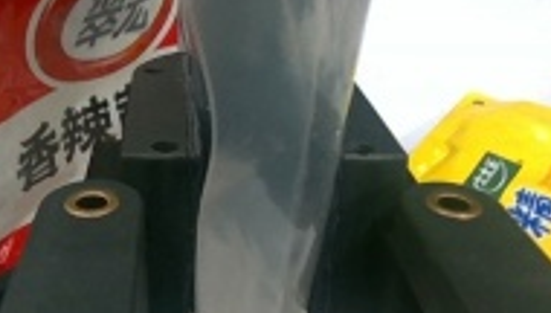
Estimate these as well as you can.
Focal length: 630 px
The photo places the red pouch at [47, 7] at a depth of 0.207 m.
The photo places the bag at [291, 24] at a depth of 0.071 m.
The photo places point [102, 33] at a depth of 0.241 m.
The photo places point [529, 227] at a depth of 0.327 m.
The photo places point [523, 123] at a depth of 0.380 m.
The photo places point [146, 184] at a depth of 0.084 m.
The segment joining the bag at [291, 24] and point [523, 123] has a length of 0.339 m.
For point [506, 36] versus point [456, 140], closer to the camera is point [456, 140].
